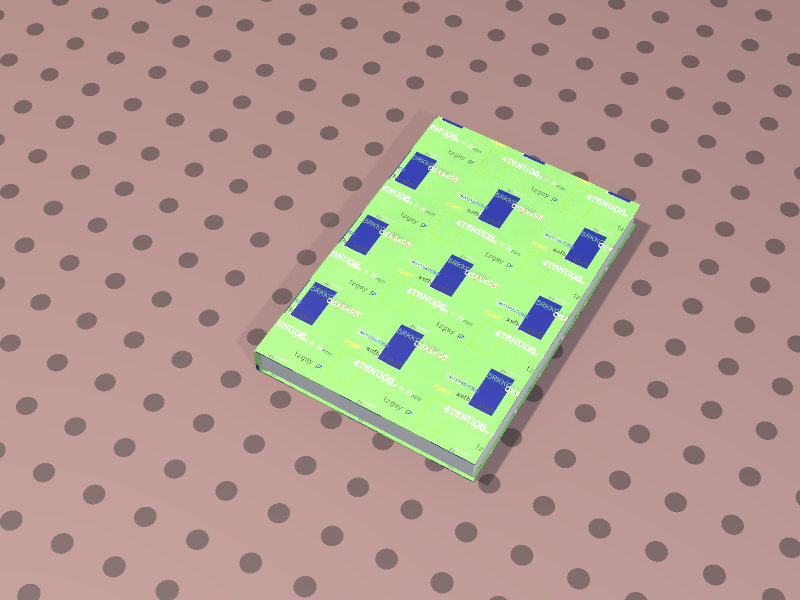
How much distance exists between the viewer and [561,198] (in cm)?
83.3

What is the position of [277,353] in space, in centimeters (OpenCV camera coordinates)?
(-6.5, 2.8, 77.0)

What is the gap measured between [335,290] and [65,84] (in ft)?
0.805

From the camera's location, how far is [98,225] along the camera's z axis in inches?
33.23

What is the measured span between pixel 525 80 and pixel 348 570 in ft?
1.148

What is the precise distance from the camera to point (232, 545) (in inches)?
28.62

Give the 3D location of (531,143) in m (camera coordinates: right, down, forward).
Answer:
(0.080, -0.095, 0.882)

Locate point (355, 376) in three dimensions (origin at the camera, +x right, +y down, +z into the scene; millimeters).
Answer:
(-23, 40, 762)

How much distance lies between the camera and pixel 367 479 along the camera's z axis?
29.48 inches

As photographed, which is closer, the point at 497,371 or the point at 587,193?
the point at 497,371

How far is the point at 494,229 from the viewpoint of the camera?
0.819 m

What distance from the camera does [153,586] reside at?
0.714m

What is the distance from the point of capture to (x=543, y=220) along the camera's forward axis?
2.701 feet

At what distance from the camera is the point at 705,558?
2.376ft

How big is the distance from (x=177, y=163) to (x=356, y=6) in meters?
0.172

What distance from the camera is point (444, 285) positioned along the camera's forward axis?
0.797 metres

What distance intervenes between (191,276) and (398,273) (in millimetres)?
120

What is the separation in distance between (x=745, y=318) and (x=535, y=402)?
132 mm

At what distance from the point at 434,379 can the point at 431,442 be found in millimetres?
38
